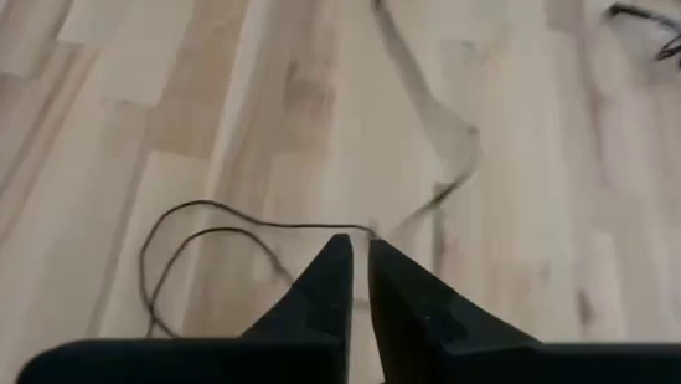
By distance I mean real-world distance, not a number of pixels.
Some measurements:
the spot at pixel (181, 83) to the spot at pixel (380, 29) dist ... 0.186 m
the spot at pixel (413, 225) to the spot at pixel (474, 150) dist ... 0.094 m
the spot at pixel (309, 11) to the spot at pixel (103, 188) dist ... 0.228 m
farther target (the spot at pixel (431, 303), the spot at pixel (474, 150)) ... the spot at pixel (474, 150)
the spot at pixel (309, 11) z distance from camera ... 0.358 m
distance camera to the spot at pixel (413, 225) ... 0.319 m
